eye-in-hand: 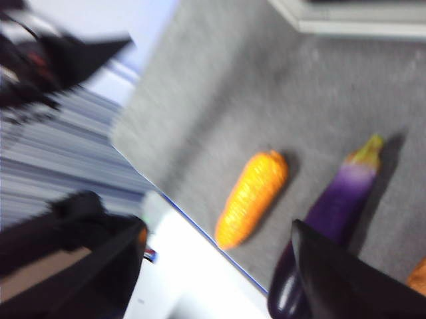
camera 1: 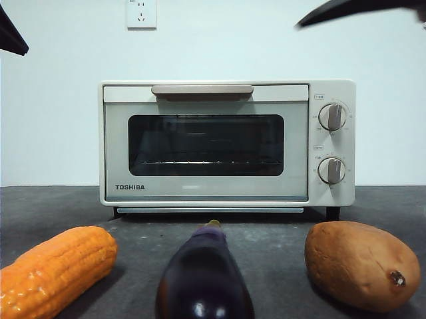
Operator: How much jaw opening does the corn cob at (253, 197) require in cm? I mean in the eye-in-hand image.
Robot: around 4.8cm
